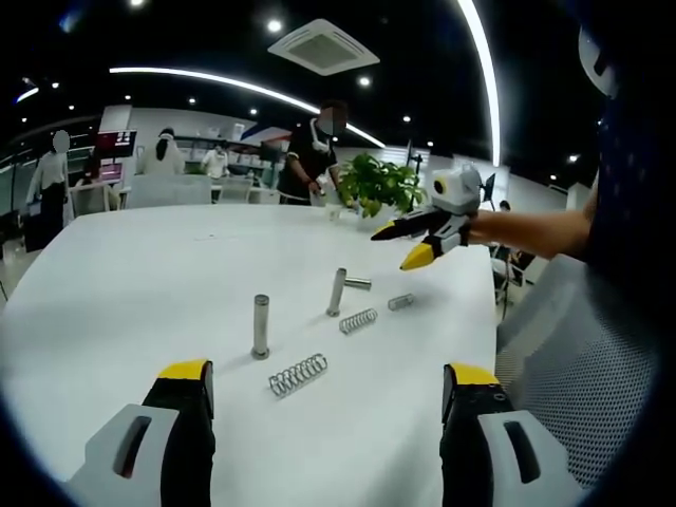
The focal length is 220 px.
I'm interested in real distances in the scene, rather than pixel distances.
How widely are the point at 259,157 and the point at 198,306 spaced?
15.304 ft

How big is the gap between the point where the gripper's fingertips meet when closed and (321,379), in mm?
67

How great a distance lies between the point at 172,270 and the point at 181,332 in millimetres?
157

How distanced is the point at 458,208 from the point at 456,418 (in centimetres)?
29.9

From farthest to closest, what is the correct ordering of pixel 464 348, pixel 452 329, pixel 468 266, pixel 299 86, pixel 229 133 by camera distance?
pixel 229 133 > pixel 299 86 > pixel 468 266 > pixel 452 329 > pixel 464 348

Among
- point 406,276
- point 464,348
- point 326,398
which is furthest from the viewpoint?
point 406,276

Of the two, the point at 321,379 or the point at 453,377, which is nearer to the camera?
the point at 453,377

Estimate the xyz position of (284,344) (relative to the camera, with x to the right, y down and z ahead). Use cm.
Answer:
(-4.7, 8.0, 20.1)

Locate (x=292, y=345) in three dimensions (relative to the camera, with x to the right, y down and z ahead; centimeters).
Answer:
(-4.0, 8.1, 20.1)

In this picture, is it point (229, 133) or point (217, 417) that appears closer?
point (217, 417)

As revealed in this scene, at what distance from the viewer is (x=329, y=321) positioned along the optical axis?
0.832ft

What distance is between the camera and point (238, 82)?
2307 millimetres

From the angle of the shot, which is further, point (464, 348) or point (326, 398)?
point (464, 348)

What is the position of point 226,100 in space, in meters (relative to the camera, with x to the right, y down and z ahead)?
(-2.291, -3.438, 3.461)

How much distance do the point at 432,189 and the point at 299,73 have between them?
12.486 ft

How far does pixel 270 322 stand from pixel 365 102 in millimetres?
4446

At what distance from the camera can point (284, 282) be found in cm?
33.0

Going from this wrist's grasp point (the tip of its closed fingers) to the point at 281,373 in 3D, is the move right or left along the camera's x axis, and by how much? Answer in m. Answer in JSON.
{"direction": "left", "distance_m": 0.043}

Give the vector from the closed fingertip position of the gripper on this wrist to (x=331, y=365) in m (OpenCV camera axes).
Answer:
(-0.006, 0.035, 0.070)

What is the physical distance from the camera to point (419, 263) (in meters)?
0.261

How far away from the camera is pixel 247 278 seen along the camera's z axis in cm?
31.8

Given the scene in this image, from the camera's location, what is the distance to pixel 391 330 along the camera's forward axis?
0.256m

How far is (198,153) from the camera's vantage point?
359.7 centimetres

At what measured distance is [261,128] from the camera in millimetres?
4332

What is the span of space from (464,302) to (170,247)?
1.932ft

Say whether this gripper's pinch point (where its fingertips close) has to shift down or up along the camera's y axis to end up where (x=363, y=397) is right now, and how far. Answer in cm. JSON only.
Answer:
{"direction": "down", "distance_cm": 5.1}

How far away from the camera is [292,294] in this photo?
11.85 inches
